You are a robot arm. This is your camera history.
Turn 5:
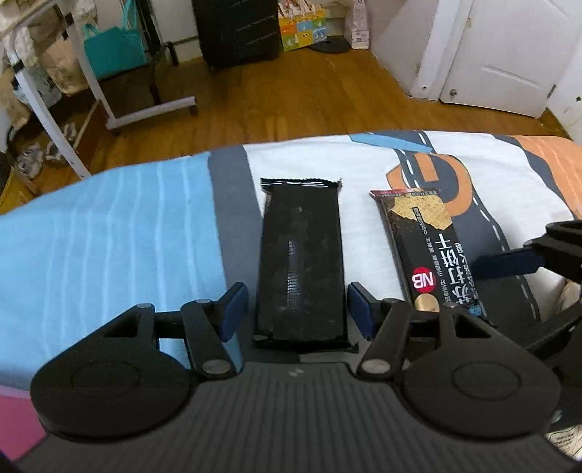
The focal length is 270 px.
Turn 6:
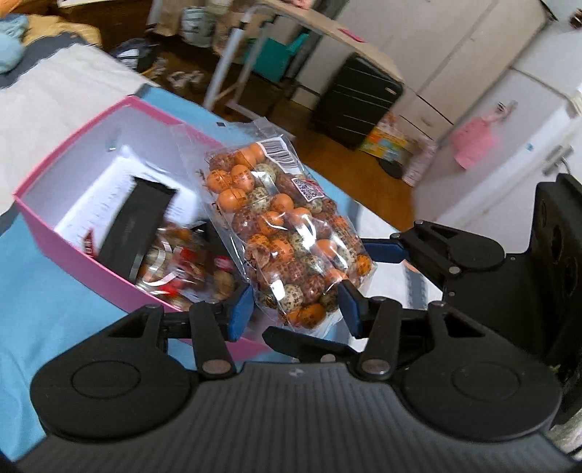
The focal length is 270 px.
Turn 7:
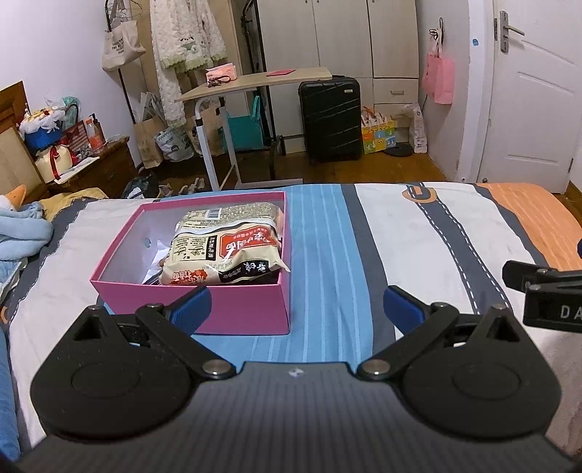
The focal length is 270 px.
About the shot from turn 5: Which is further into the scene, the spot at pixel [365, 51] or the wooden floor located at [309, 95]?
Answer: Farther: the spot at pixel [365, 51]
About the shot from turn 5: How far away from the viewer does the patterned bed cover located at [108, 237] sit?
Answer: Maybe 18.2 centimeters.
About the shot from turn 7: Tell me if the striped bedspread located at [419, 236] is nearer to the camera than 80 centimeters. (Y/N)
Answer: Y
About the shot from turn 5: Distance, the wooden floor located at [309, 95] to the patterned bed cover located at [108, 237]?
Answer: Just about 95.8 centimeters.
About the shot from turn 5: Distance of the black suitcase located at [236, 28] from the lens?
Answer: 91.3 centimeters from the camera.
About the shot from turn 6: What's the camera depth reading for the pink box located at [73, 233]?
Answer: 25.1 centimeters or so.
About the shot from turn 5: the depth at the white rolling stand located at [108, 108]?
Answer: That's 78.9 centimeters.
